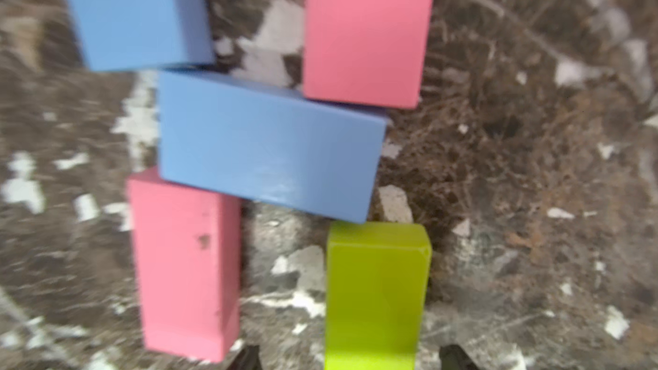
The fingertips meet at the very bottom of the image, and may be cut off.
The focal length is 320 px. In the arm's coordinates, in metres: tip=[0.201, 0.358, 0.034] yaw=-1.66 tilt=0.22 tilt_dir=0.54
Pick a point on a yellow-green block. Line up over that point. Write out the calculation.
Yellow-green block: at (373, 316)
Where the gripper would land: (353, 346)
Offset right in the picture ≈ 0.006 m
Offset up in the picture ≈ 0.012 m
Picture right, in the arm's axes = (cos(yaw), sin(yaw)) = (cos(-1.66), sin(-1.66)) = (-0.089, -0.996)
Picture up, in the arm's axes = (-sin(yaw), cos(yaw)) = (0.996, -0.089)
Move = offset right × picture right + offset up × picture up = 0.006 × (-0.089, -0.996) + 0.012 × (0.996, -0.089) = (0.011, -0.007) m
New position = tip + move = (0.201, 0.358) + (0.011, -0.007) = (0.212, 0.351) m
Distance to move = √(0.011² + (-0.007)²) = 0.013 m
Lined up before moving (within 0.02 m)? 0.013 < 0.02, so yes
